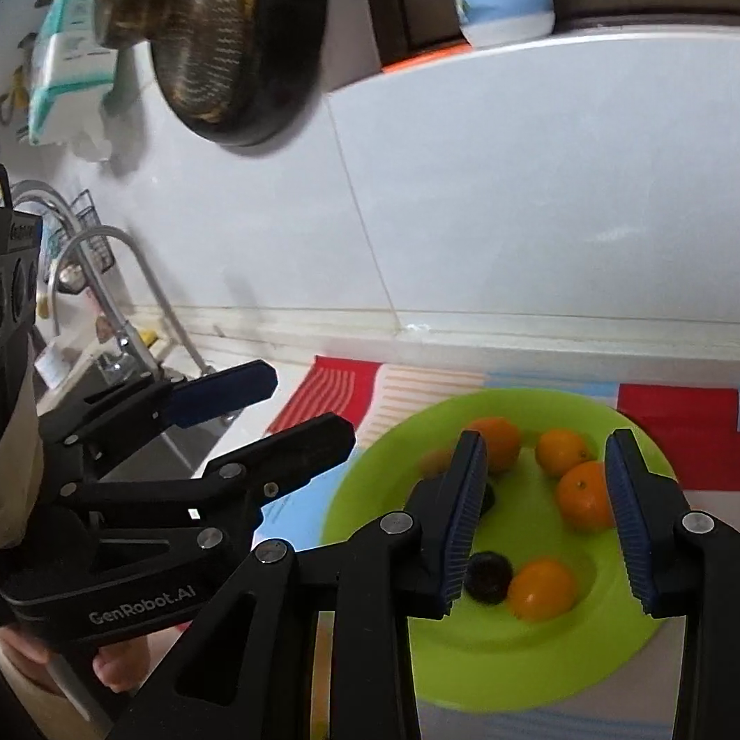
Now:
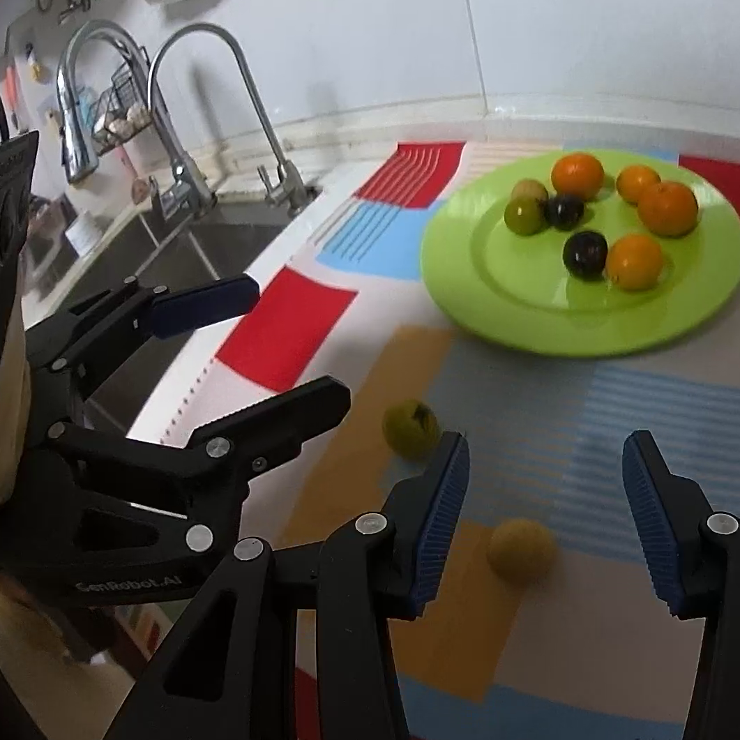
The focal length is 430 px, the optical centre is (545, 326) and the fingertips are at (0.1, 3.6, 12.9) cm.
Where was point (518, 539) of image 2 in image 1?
out of view
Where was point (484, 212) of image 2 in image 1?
[394, 473]
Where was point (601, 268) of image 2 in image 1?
[503, 599]
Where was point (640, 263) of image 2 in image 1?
[547, 599]
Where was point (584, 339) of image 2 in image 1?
[484, 687]
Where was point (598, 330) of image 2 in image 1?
[501, 674]
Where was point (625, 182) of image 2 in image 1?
[546, 453]
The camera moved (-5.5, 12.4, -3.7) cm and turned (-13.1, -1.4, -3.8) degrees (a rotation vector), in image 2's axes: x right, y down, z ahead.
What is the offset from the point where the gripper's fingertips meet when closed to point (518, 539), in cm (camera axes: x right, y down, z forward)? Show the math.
Match in image 1: out of view, so can't triangulate
Depth ≈ 15.2 cm
Right of the camera ≈ -1.1 cm
Down from the camera ≈ 8.3 cm
Offset = (right, down, depth) − fingertips = (-1.1, 8.3, 15.2) − (0.1, 3.6, 12.9) = (-1.2, 4.7, 2.3) cm
Would closing now pinch that exact spot? no
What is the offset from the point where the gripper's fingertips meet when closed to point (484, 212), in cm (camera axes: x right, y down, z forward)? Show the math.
Match in image 1: (394, 473)
Lens distortion: too large to triangulate
Depth ≈ 31.2 cm
Right of the camera ≈ -4.6 cm
Down from the camera ≈ -8.5 cm
Offset = (right, down, depth) − fingertips = (-4.6, -8.5, 31.2) − (0.1, 3.6, 12.9) = (-4.7, -12.1, 18.3) cm
Would closing now pinch that exact spot? no
